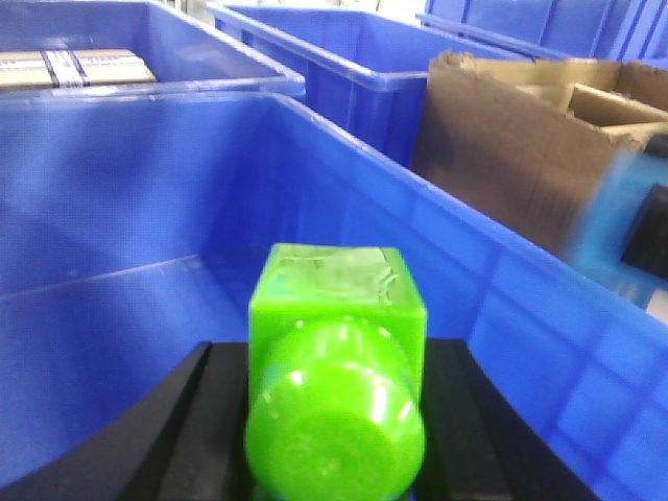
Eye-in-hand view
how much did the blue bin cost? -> i can't tell its price from a photo.
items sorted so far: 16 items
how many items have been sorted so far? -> 16 items
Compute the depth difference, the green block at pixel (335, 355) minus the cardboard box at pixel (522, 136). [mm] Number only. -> -390
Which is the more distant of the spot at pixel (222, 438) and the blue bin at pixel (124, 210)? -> blue bin at pixel (124, 210)
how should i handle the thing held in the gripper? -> keep a steady, gentle grip on it and lower it before letting go so it doesn't drop.
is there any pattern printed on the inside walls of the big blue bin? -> no, they look plain and smooth.
